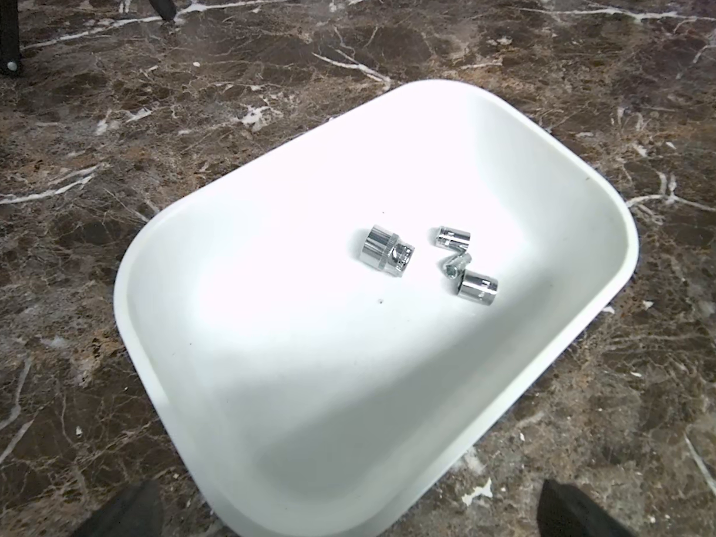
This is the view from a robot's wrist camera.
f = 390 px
**Question:** The surface at <74, 127> is less than 30in from camera, true? Reply YES or NO.
**Answer:** YES

**Question:** Could you figure out which of the surface at <167, 268> and the surface at <140, 103> is farther away?
**Answer:** the surface at <140, 103>

**Question:** Tell me the distance from the viewpoint to the surface at <591, 96>. I need it in inches.
**Answer:** ~14.4in

